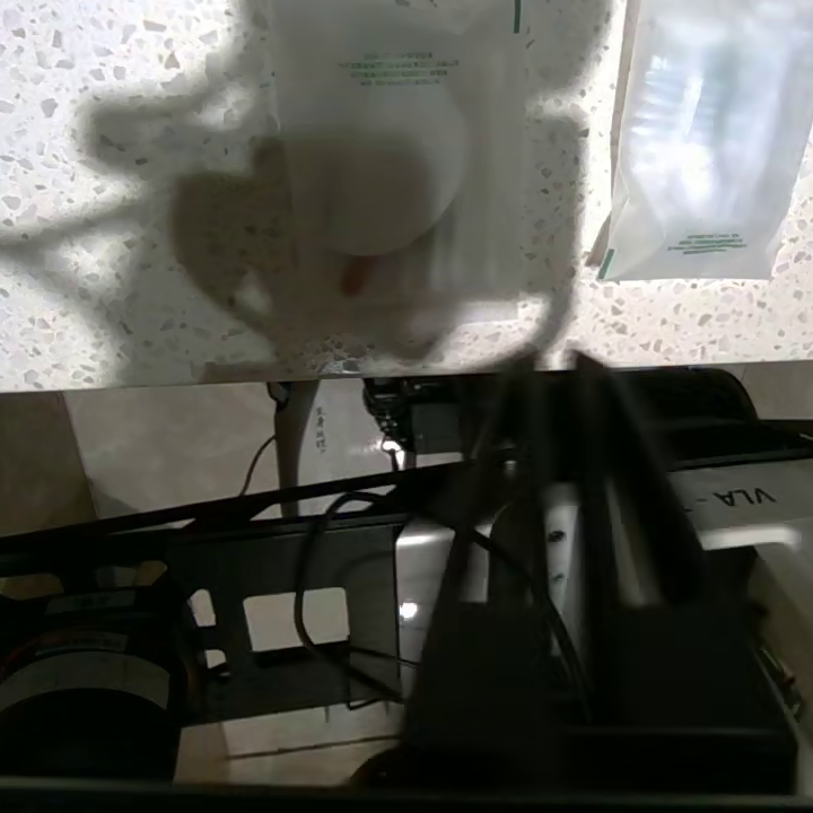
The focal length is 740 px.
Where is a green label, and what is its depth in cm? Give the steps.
Pixel: (382, 69)
Endpoints: (347, 70), (456, 67)
Size in pixels = √((456 - 347)² + (70 - 67)²) = 109 px
Real size ≈ 2.7 cm
Distance = focal length × real size / size in pixels = 740 × 2.7 / 109 = 18.3 cm
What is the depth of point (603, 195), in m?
0.23
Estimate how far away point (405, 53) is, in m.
0.18
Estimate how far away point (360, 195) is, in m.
0.20
